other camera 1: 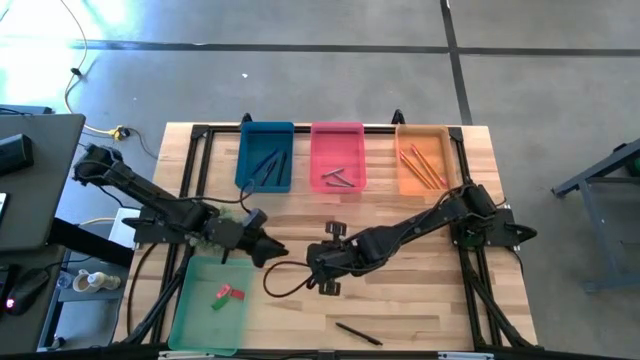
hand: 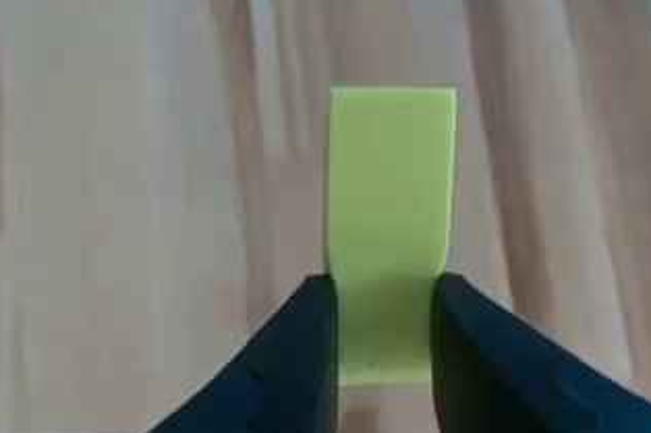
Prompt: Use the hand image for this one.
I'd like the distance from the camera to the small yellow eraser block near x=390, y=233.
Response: 95 mm

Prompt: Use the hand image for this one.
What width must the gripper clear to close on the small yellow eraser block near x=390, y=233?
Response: 17 mm

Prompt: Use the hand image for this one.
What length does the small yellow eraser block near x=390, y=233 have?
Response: 43 mm

